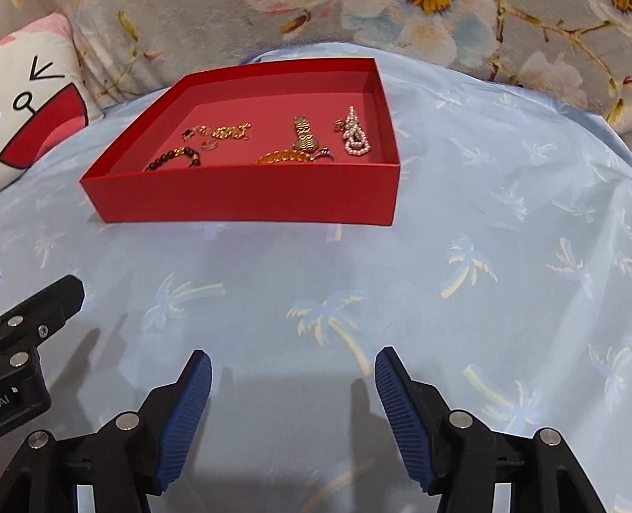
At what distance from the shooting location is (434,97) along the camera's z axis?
0.341 m

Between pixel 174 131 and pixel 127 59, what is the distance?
29.8 cm

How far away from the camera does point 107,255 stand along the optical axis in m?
0.211

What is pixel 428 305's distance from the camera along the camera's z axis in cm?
17.0

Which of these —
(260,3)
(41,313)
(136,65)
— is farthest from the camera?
(136,65)

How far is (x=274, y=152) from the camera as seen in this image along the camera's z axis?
0.895ft

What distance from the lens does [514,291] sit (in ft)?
0.567

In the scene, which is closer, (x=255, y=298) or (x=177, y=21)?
(x=255, y=298)

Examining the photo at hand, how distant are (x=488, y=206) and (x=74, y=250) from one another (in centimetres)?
34.3

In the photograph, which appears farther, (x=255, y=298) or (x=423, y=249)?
(x=423, y=249)

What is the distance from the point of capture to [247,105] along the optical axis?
0.372 m

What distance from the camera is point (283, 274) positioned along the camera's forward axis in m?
0.190

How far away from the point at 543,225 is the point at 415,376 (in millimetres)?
180

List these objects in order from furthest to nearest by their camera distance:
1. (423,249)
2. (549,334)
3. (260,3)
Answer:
1. (260,3)
2. (423,249)
3. (549,334)

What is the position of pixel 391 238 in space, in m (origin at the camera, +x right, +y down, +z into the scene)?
(0.050, -0.012, 0.211)

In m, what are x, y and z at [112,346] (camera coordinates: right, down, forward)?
(-0.114, 0.050, 0.153)

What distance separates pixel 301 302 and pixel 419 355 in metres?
0.068

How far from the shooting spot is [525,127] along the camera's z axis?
0.304 meters

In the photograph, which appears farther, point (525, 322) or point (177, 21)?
point (177, 21)

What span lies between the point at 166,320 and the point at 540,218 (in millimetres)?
286

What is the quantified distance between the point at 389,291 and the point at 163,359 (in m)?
0.128

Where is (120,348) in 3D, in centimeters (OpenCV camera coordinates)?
(-10.8, 5.0, 15.2)

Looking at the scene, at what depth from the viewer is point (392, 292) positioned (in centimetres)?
17.8
